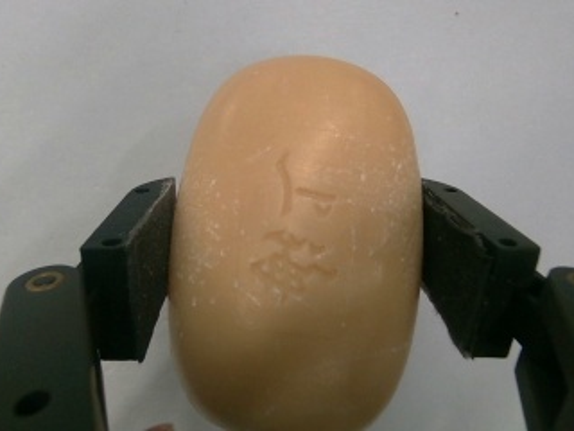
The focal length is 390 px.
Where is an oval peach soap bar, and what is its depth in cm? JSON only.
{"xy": [296, 230], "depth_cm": 7.3}
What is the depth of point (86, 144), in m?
0.14
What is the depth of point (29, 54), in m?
0.14
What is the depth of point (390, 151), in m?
0.08
